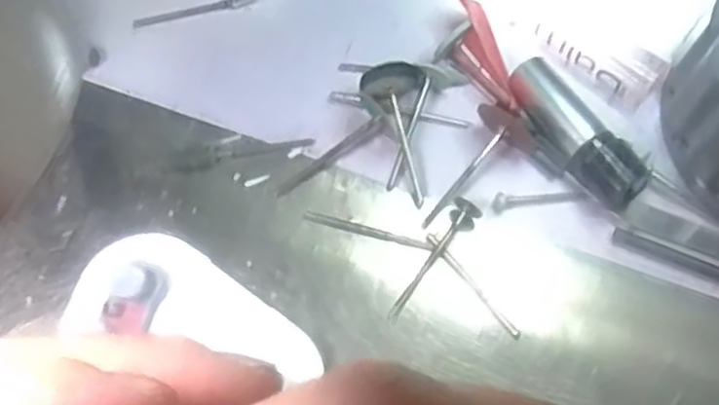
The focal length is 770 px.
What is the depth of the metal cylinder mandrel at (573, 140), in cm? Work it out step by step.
Edges: (512, 72), (636, 197)
Actual size ≈ 6.2 cm
Apparent size = √((636 − 512)² + (197 − 72)²) = 176 px
Depth = focal length × actual size ÷ apparent size = 770 × 6.2 ÷ 176 = 27.1 cm
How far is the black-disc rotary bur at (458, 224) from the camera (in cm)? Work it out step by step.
Edges: (472, 202), (391, 323)
Actual size ≈ 4.7 cm
Apparent size = √((472 − 391)² + (323 − 202)²) = 146 px
Depth = focal length × actual size ÷ apparent size = 770 × 4.7 ÷ 146 = 24.8 cm
